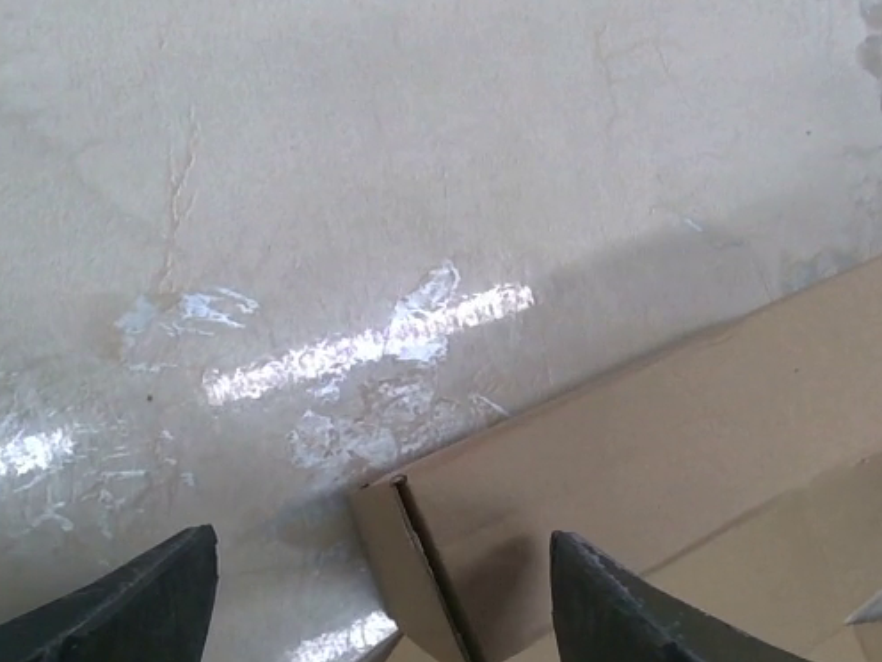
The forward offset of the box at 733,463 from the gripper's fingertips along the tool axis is 2.7cm.
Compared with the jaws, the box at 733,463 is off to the right.
